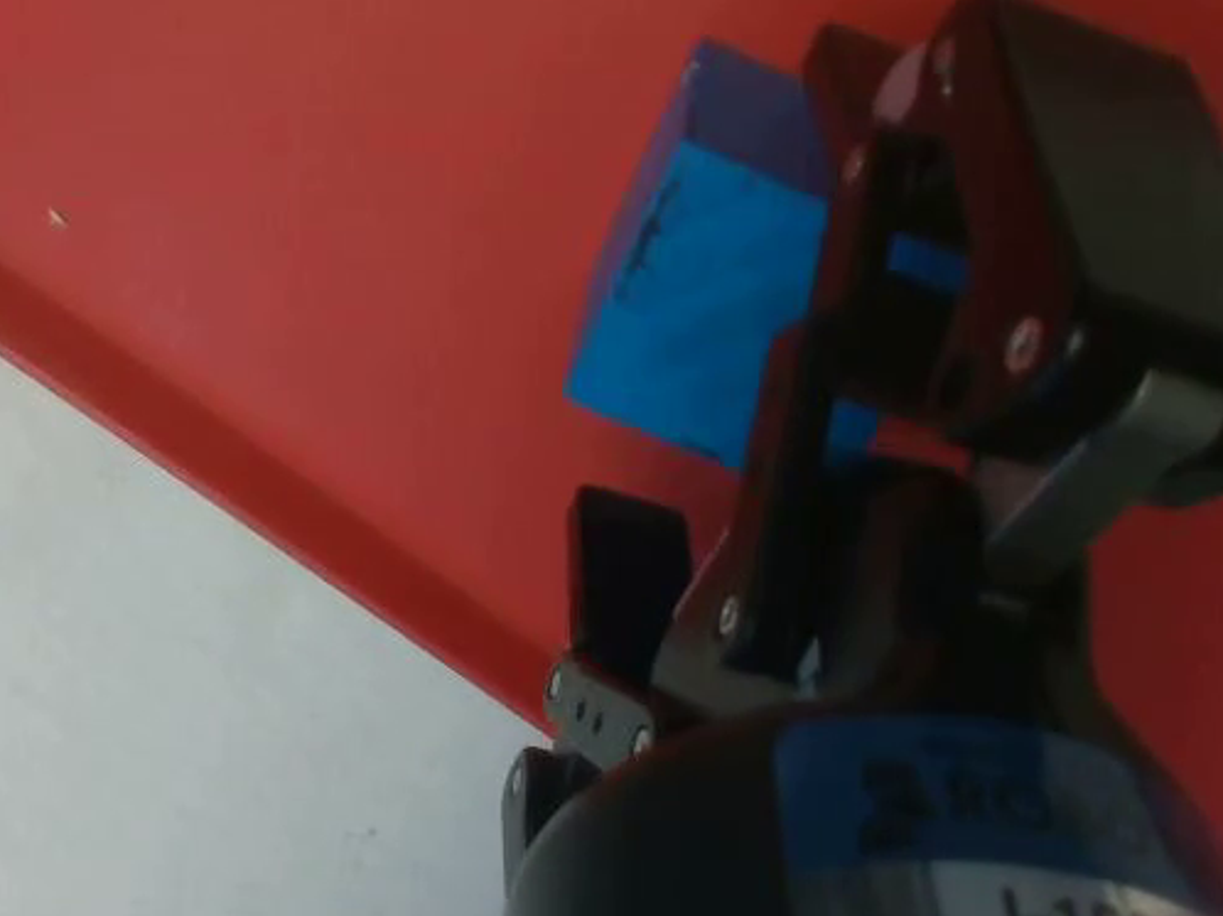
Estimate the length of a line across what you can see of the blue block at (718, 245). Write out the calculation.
Physical span ≈ 6.4 cm
Edge pixels: (641, 429), (790, 78)
Apparent span = √((790 - 641)² + (429 - 78)²) = 381 px
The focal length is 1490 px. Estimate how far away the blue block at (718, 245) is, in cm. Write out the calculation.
Depth = focal length × physical span / apparent span = 1490 × 6.4 / 381 = 25.0 cm
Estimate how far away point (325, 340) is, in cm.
30.5
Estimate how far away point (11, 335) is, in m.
0.30
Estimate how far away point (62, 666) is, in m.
0.37
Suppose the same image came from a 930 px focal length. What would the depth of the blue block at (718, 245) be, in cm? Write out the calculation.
Depth = focal length × physical span / apparent span = 930 × 6.4 / 381 = 15.6 cm
